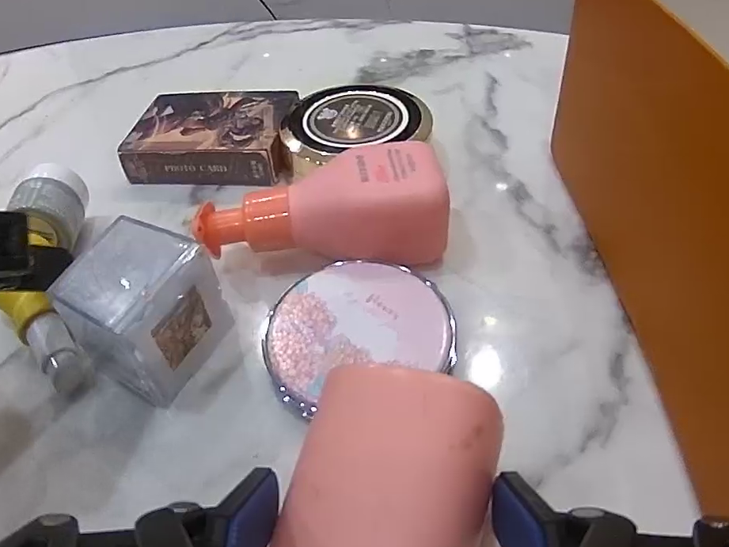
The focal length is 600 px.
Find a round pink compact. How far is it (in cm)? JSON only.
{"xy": [362, 329], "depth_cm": 21.5}
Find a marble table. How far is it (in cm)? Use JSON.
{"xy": [1, 412], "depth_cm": 21.2}
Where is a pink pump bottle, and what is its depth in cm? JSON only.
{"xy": [350, 203], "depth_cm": 22.1}
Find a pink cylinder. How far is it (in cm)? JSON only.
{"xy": [389, 499], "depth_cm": 10.7}
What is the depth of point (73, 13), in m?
1.26
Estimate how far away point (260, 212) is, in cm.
22.9
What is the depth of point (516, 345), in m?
0.23
